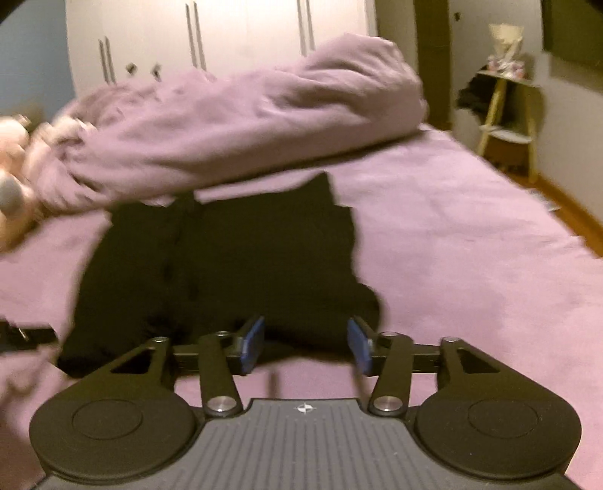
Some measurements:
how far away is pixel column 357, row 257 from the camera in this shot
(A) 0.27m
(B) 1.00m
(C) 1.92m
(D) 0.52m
(A)
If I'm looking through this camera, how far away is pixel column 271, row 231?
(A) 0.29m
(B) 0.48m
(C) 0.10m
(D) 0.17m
(A)
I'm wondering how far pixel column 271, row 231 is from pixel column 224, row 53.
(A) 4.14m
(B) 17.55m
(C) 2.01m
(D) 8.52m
(C)
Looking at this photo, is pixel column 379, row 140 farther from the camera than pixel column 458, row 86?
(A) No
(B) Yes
(A)
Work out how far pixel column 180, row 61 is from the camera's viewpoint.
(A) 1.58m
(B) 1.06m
(A)
